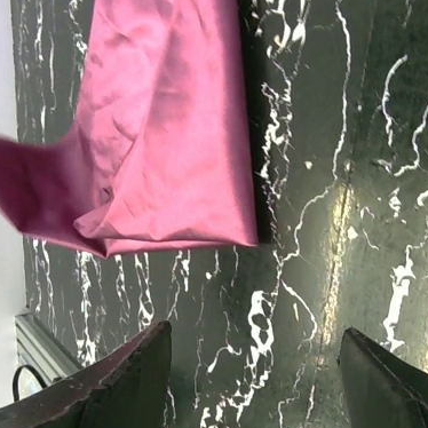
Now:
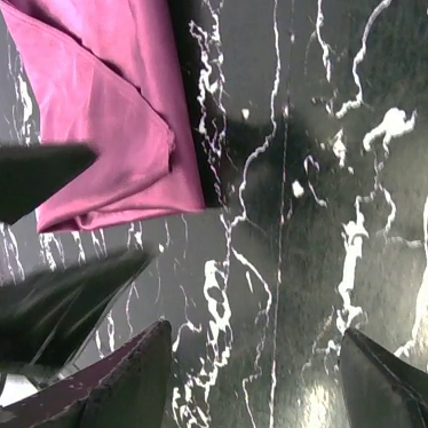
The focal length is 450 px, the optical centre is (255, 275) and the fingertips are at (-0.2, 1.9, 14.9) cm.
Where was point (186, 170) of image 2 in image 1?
[243, 208]
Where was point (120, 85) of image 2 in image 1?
[186, 126]
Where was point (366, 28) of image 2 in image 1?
[427, 107]
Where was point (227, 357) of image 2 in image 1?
[265, 380]
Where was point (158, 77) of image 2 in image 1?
[226, 124]
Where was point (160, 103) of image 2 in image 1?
[225, 147]
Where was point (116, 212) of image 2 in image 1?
[163, 238]
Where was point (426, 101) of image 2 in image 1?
out of view
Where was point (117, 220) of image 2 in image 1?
[163, 245]
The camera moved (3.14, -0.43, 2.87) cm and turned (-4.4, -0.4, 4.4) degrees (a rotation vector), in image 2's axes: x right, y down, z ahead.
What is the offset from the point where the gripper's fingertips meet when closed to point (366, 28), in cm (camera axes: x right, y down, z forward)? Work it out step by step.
In image 1: (427, 107)
Lens distortion: small
Without the rotation = (427, 107) rotated by (4.4, 0.4, -4.4) degrees = (421, 52)
Parallax in x = 421 - 366 = 55 px
Pixels from centre = 421 - 255 = 166 px
Depth = (focal length * move right - pixels from centre * move ahead) / parallax = (450 * 3.14 - 166 * 2.87) / 55 = (1413 - 476.42) / 55 = 936.58 / 55 = 17.0 cm
Right of the camera: about 4.3 cm
Down from the camera: about -9.5 cm
Offset = (right, down, depth) - fingertips = (4.3, -9.5, 17.0) - (-0.2, 1.9, 14.9) = (4.5, -11.4, 2.1) cm
Would the fingertips close on that exact spot? no
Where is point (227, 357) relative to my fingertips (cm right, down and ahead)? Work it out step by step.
In image 1: (265, 380)
Lens distortion: small
Without the rotation = (265, 380) rotated by (4.4, 0.4, -4.4) degrees = (275, 343)
Parallax in x = 275 - 227 = 48 px
Pixels from centre = 275 - 255 = 20 px
Depth = (focal length * move right - pixels from centre * move ahead) / parallax = (450 * 3.14 - 20 * 2.87) / 48 = (1413 - 57.4) / 48 = 1355.6 / 48 = 28.2 cm
Right of the camera = (x - centre x) * depth / focal length = (227 - 255) * 28.2 / 450 = -1.8 cm
Down from the camera = (y - centre y) * depth / focal length = (357 - 275) * 28.2 / 450 = 5.1 cm
Offset = (right, down, depth) - fingertips = (-1.8, 5.1, 28.2) - (-0.2, 1.9, 14.9) = (-1.6, 3.2, 13.3) cm
Would the fingertips close on that exact spot? no
